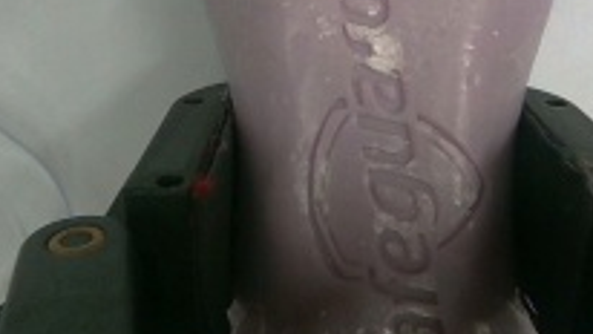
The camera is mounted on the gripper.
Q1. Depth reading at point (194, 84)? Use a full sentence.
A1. Point (194, 84) has a depth from the camera of 12.9 cm.

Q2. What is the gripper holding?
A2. A pale purple soap bar.

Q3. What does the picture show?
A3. A pale purple bar of soap with raised or stamped lettering sits between two dark gripper jaws against a whitish background.

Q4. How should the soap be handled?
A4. Grip gently; it may be slippery.

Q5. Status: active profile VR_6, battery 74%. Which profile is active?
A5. The active profile is VR_6.

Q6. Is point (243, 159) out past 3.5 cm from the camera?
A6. yes

